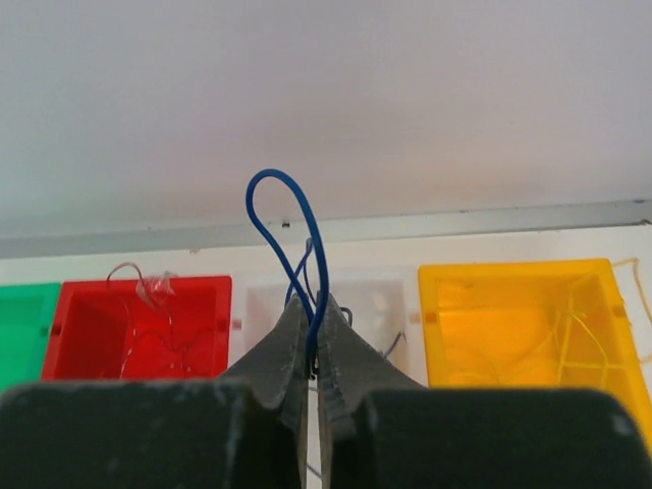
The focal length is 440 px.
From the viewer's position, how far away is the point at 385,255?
14.71 inches

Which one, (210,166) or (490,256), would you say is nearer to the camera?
(210,166)

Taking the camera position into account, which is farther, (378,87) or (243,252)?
(243,252)

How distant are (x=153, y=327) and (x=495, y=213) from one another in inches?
12.03

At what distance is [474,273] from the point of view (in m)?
0.29

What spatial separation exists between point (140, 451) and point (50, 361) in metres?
0.31

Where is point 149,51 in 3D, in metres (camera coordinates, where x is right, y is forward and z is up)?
(-0.094, 0.231, 0.102)

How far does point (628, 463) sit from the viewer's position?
0.03 metres

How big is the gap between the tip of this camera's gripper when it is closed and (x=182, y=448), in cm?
11.9

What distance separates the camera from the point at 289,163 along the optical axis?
1.071ft

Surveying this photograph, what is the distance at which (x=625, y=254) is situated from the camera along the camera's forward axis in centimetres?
35.6

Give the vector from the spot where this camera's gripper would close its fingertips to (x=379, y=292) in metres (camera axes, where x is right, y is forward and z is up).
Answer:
(0.046, 0.199, -0.019)

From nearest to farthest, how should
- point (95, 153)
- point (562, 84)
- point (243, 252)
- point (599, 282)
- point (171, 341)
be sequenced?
1. point (562, 84)
2. point (599, 282)
3. point (95, 153)
4. point (171, 341)
5. point (243, 252)

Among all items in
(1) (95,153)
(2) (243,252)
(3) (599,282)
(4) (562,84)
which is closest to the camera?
(4) (562,84)

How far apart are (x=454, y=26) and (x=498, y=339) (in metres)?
0.22

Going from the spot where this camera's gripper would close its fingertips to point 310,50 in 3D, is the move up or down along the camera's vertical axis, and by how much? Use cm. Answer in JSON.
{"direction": "up", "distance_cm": 12.2}

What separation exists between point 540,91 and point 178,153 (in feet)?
0.79

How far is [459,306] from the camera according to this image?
331 millimetres

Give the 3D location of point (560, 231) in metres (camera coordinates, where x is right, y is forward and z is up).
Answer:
(0.197, 0.371, 0.011)

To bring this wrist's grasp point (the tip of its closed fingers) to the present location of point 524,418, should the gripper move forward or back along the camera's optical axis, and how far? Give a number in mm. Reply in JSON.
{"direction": "back", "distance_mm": 117}

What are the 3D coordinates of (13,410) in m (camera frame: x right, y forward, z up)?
(-0.023, 0.032, -0.012)

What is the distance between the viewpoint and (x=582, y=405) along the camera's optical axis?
0.03 m

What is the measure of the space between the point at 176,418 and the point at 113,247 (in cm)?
42.2

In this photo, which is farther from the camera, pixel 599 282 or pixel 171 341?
pixel 171 341

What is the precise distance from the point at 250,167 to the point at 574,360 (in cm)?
26.7

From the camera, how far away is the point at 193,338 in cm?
34.4

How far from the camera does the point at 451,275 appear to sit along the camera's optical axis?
289 millimetres
